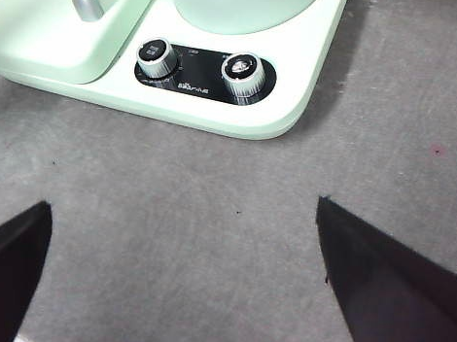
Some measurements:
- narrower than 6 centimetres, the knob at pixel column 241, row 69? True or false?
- true
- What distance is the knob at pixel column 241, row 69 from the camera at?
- about 35.5 centimetres
